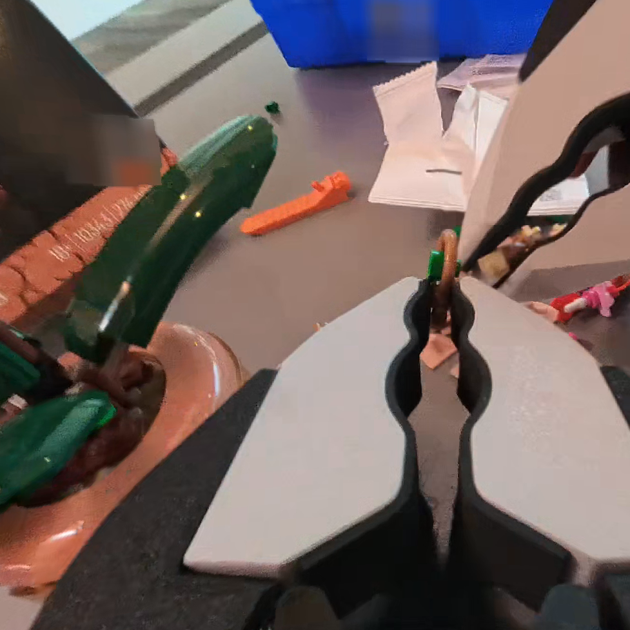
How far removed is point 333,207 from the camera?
1.074ft

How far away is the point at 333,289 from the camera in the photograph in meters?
0.275

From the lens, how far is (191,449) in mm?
86

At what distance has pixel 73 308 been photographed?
0.446 ft

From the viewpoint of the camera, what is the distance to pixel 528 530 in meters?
0.062

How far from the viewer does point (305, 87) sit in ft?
1.556

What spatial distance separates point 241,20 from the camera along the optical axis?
694mm

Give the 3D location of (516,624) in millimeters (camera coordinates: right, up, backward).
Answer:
(59, -91, -141)

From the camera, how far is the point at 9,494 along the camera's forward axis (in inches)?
4.90

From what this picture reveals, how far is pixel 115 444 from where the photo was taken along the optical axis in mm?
144

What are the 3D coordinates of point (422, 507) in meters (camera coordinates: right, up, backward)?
(0.039, -0.067, -0.176)
